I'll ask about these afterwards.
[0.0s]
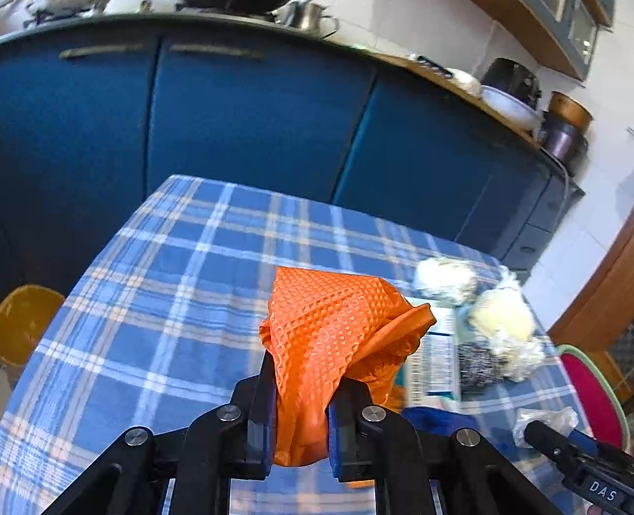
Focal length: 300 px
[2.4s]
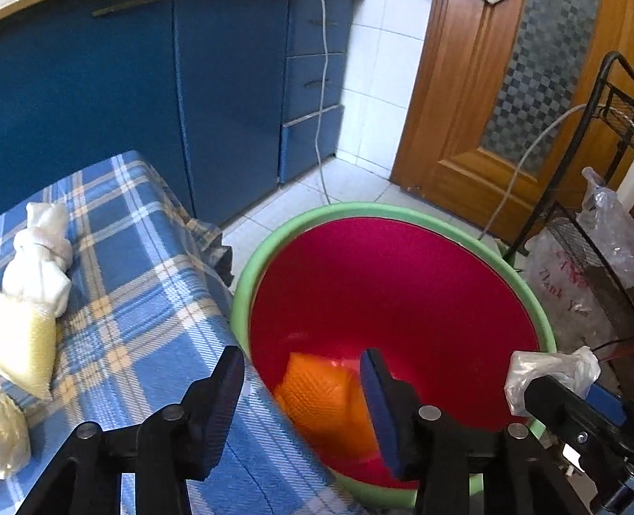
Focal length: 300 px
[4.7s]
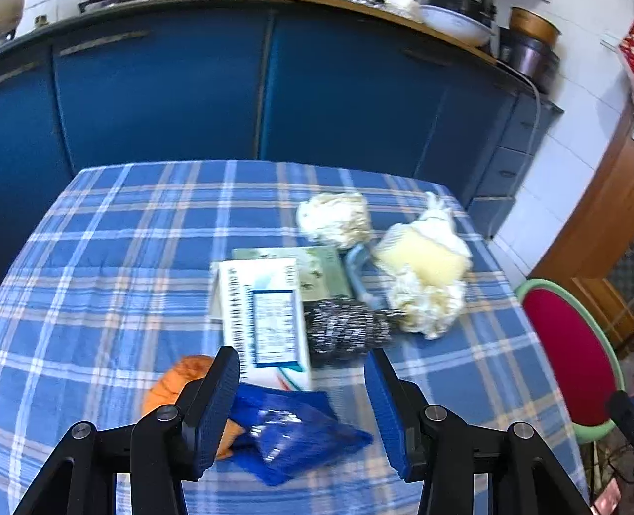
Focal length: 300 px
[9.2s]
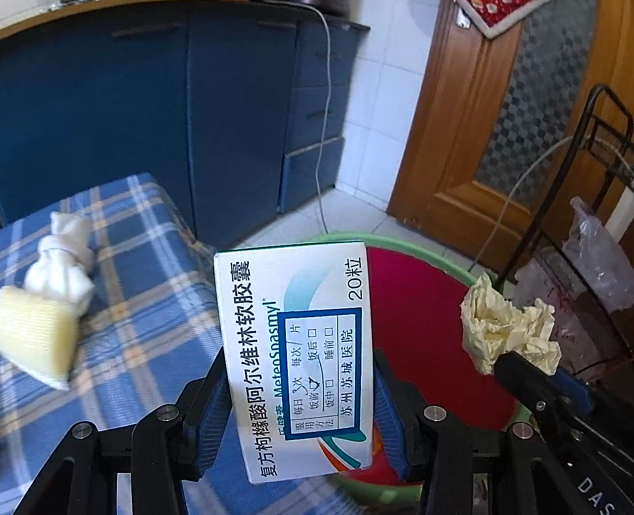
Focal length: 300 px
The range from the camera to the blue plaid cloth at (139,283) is 0.190 meters.
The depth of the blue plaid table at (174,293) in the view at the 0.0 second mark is 0.233 meters.
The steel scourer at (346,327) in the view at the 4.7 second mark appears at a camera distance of 0.190 meters.
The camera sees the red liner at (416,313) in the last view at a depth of 0.328 meters.
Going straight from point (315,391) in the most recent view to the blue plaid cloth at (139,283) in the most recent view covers 0.159 meters.
